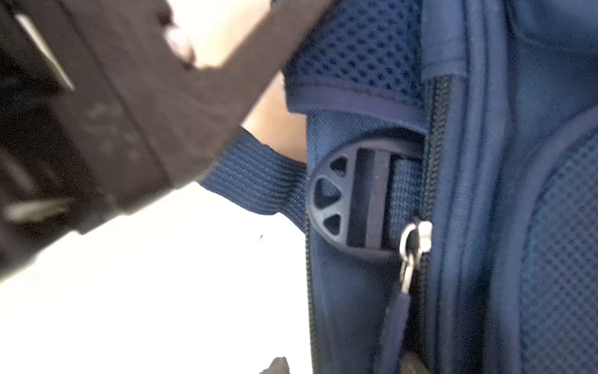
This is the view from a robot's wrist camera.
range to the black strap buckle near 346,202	10 cm
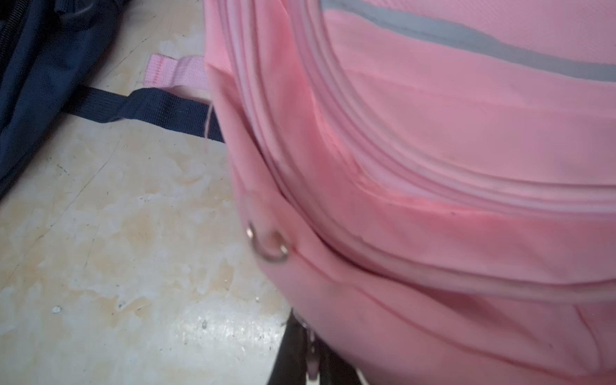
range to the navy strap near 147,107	17 cm
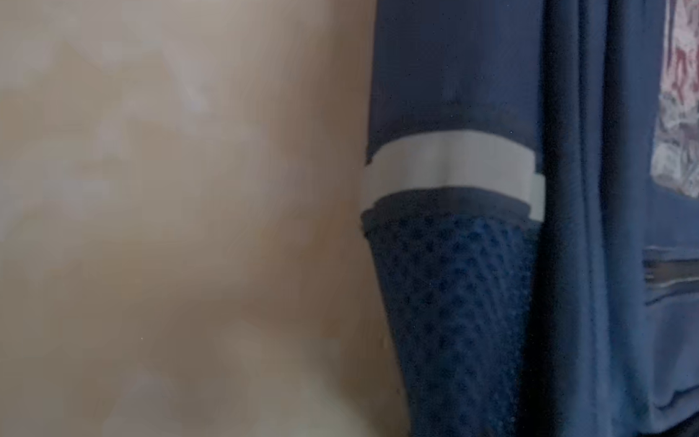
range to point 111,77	12 cm
